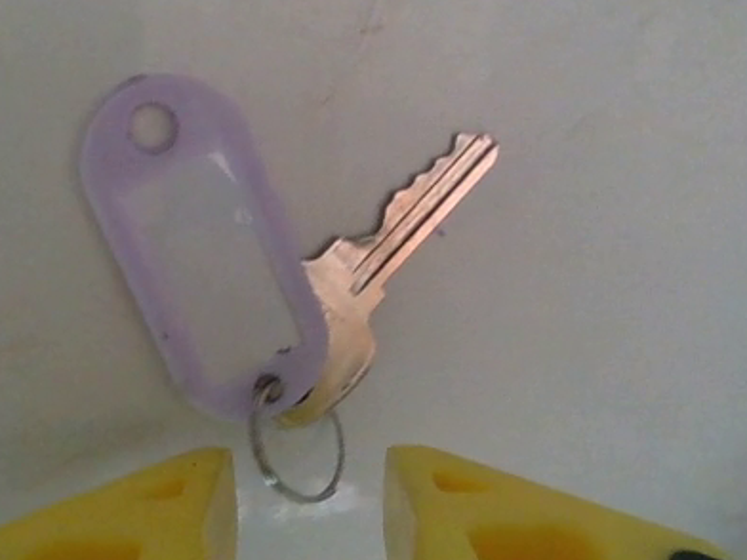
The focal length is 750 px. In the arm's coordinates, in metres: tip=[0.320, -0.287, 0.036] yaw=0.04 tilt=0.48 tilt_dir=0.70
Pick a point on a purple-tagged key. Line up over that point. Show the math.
Purple-tagged key: pixel (201, 252)
Spot straight below the gripper: (267, 428)
Error right in the picture ≈ -0.009 m
Error up in the picture ≈ 0.027 m
Picture right, in the arm's axes = (cos(yaw), sin(yaw)) = (cos(0.04), sin(0.04)) = (0.999, 0.040)
Picture up, in the arm's axes = (-sin(yaw), cos(yaw)) = (-0.040, 0.999)
Move = error right × picture right + error up × picture up = -0.009 × (0.999, 0.040) + 0.027 × (-0.040, 0.999) = (-0.010, 0.027) m
Target = tip + move = (0.320, -0.287) + (-0.010, 0.027) = (0.310, -0.260) m
Length of the move = √((-0.010)² + 0.027²) = 0.029 m
Already lined up (within 0.02 m)? 0.029 ≥ 0.02, so no
